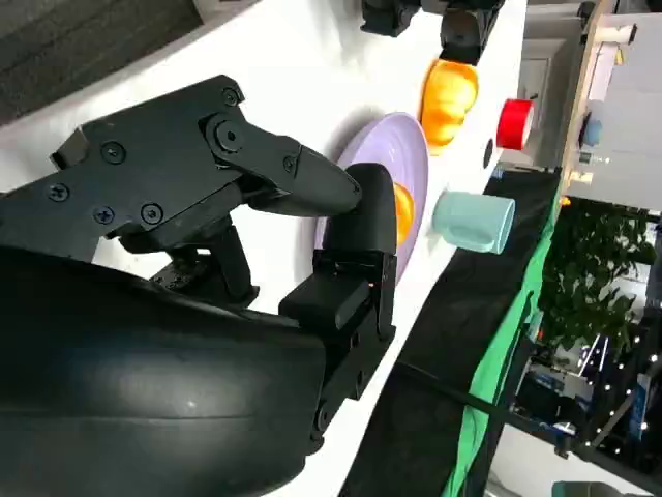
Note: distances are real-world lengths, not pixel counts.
What is the Euclidean distance between the spot at pixel (452, 191) and the spot at pixel (299, 478)?
I get 450 millimeters.
What depth does the camera see the spot at pixel (513, 41) at?
708 millimeters.
Pick the nearer of the spot at pixel (299, 478) and the spot at pixel (362, 142).
The spot at pixel (362, 142), it seems.
Figure out whether the spot at pixel (452, 191) or the spot at pixel (619, 25) is nearer the camera.
The spot at pixel (452, 191) is the nearer one.
The spot at pixel (650, 244) — depth?
Roughly 3947 millimeters from the viewpoint.
